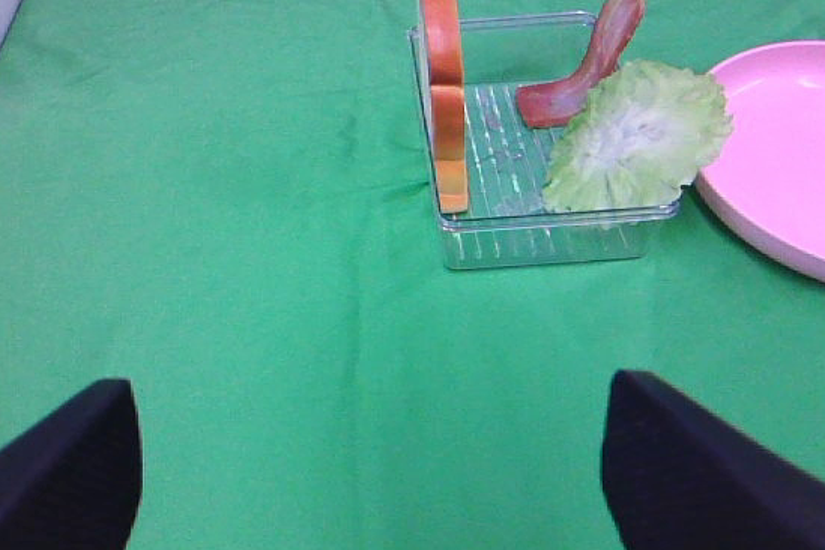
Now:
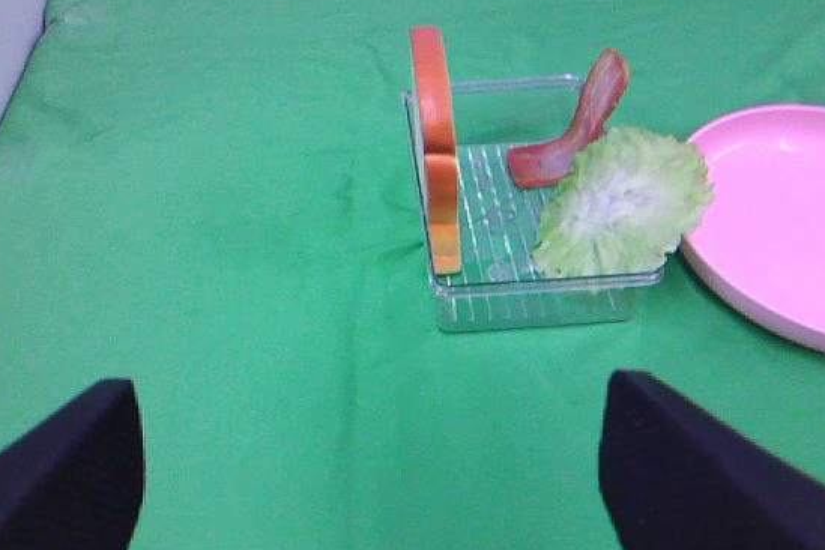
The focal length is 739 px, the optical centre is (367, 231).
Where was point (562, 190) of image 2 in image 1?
[573, 127]
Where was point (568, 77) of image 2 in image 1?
[580, 13]
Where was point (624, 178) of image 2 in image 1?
[638, 112]
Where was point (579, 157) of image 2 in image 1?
[591, 93]
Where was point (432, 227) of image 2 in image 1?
[437, 163]
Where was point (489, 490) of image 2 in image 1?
[496, 427]
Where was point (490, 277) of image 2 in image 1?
[498, 213]
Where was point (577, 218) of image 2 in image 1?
[589, 155]
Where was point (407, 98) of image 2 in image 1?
[413, 35]
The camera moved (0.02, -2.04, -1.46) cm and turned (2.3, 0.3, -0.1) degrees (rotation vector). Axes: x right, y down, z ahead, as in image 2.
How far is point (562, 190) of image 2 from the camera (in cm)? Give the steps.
Same point in image 1: (573, 127)
Lens distortion: small
With the camera's turn undone = (573, 127) rotated by (-2.3, -0.3, 0.1) degrees = (568, 158)
Shift in y = 158 − 190 = -32 px
Pixels from centre = 158 − 231 = -73 px
Depth = (focal length × move down − pixels from centre × move ahead) ÷ shift = (739 × (-2.04) − (-73) × (-1.46)) ÷ (-32) = (-1507.56 − 106.58) ÷ (-32) = -1614.14 ÷ (-32) = 50.4 cm
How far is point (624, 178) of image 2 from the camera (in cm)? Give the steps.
Same point in image 1: (638, 112)
Lens distortion: small
With the camera's turn undone = (638, 112) rotated by (-2.3, -0.3, 0.1) degrees = (632, 143)
Shift in y = 143 − 178 = -35 px
Pixels from centre = 143 − 231 = -88 px
Depth = (focal length × move down − pixels from centre × move ahead) ÷ shift = (739 × (-2.04) − (-88) × (-1.46)) ÷ (-35) = (-1507.56 − 128.48) ÷ (-35) = -1636.04 ÷ (-35) = 46.7 cm
